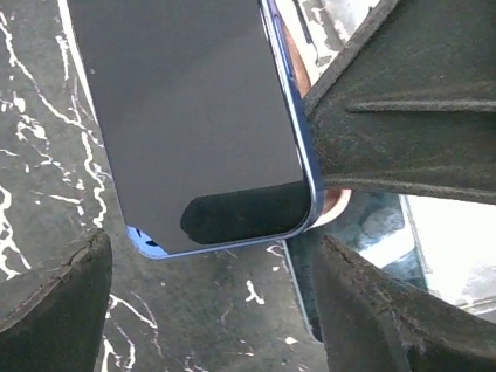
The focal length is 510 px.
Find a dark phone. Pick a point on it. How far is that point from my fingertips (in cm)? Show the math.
Where the fingertips would meet: at (209, 244), depth ~ 14.9 cm
Dark phone: at (177, 23), depth ~ 13.8 cm
Ahead = object depth - fingertip depth = 13.8 - 14.9 = -1.1 cm
Right of the fingertips ~ -0.9 cm
Down from the fingertips ~ -6.1 cm
Straight-line distance = sqrt(ahead**2 + right**2 + down**2) = sqrt((-1.1)**2 + (-0.9)**2 + (-6.1)**2) = 6.3 cm
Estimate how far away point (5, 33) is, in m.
0.315
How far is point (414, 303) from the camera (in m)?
0.093
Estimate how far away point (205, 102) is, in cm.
13.8
